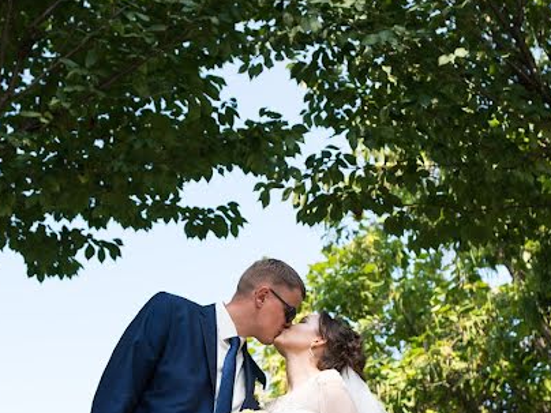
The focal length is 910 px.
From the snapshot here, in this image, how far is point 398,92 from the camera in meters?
8.87

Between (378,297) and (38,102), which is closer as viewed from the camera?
(38,102)

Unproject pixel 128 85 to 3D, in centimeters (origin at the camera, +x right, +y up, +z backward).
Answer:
(-130, 107, -802)

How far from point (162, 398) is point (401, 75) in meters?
4.86

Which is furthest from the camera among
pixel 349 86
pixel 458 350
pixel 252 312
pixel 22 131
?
pixel 458 350

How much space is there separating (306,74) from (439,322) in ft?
35.2

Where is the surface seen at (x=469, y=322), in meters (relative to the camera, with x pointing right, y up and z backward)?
(3.73, -2.23, -17.51)

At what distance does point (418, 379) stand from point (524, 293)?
3.42 metres

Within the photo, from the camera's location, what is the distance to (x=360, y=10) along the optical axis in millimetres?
8068

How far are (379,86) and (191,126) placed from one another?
7.39 ft

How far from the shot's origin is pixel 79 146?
8.19 metres

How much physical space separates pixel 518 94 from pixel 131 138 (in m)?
3.40

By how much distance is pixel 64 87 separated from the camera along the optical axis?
24.7ft

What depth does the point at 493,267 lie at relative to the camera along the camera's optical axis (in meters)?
17.7

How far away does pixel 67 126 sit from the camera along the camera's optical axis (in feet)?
26.2

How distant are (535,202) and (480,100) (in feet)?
4.17

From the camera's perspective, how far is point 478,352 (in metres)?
17.4

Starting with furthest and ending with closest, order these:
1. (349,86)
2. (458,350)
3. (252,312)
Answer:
(458,350) > (349,86) > (252,312)

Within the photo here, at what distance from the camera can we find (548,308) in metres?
16.1

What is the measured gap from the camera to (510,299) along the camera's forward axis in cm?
1658

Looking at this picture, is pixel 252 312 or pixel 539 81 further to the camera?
pixel 539 81

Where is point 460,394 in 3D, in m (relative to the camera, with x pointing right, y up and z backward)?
(3.65, -3.72, -17.93)
